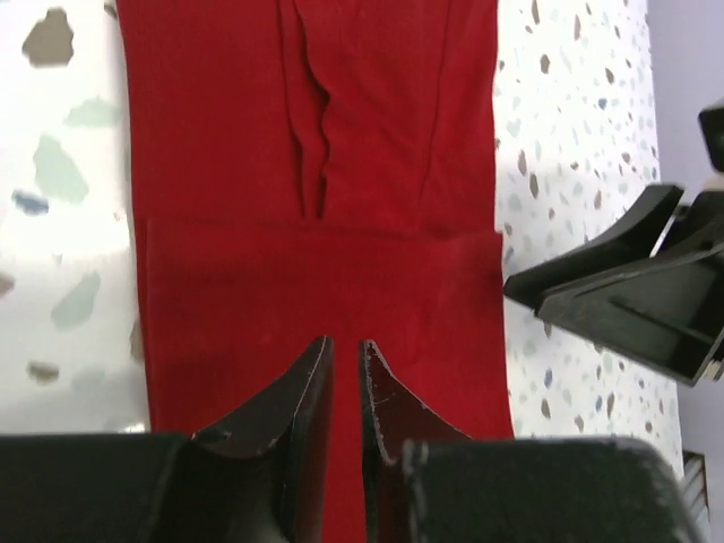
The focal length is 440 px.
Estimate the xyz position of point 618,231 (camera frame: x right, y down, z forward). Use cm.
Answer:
(14.9, -2.6, 26.1)

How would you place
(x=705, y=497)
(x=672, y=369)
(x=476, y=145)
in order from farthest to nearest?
1. (x=705, y=497)
2. (x=476, y=145)
3. (x=672, y=369)

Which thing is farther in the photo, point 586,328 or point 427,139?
point 427,139

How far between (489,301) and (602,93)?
29.3 cm

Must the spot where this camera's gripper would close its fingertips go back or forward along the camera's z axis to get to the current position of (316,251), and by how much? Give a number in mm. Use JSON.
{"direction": "forward", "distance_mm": 73}

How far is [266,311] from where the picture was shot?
8.09 inches

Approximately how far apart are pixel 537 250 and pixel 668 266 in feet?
0.539

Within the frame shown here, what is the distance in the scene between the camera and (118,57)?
0.180 metres

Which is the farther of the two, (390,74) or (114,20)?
(390,74)

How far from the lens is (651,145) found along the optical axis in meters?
0.528

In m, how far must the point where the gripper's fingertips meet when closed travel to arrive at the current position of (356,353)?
0.087

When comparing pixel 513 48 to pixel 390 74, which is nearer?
pixel 390 74

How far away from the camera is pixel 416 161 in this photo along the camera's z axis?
25.8cm

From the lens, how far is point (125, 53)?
17.9 cm

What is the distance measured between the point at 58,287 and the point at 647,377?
57.4cm

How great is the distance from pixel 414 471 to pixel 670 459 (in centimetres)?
67.8

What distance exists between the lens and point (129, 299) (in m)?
0.181

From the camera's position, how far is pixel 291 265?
213mm

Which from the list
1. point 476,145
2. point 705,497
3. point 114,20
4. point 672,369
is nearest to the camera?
point 114,20

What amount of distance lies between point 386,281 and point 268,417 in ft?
0.549

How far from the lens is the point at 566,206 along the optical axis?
40.0 cm

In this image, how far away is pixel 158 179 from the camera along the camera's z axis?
18.5 cm

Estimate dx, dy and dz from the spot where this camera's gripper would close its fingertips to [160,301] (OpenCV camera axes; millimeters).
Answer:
(-80, -13, 37)

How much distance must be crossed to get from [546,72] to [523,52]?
0.037m

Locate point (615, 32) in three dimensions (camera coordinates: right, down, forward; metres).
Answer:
(0.268, -0.264, 0.474)

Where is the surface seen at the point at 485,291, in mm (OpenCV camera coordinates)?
(82, 11, 309)

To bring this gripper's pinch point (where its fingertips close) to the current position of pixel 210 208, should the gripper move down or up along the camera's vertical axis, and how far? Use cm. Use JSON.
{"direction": "up", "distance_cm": 5.4}
